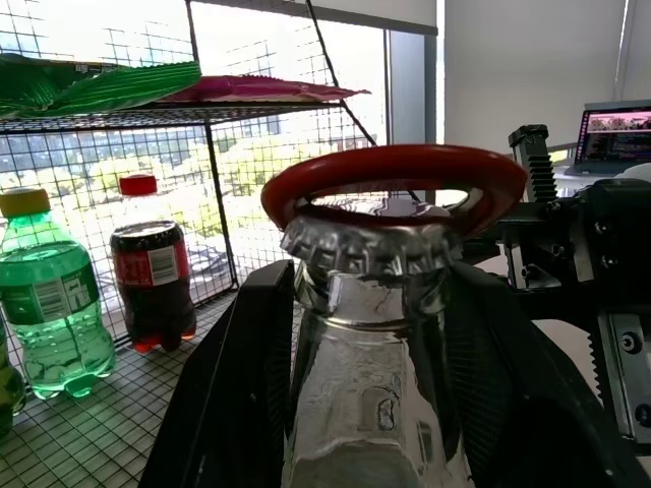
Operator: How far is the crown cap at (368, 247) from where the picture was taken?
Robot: 6.9 cm.
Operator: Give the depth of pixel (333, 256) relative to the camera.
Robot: 7.1 cm.
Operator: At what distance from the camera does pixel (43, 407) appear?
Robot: 30.2 cm.
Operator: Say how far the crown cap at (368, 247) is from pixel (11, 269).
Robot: 30.1 cm.
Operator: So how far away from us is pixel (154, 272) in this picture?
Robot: 33.7 cm.
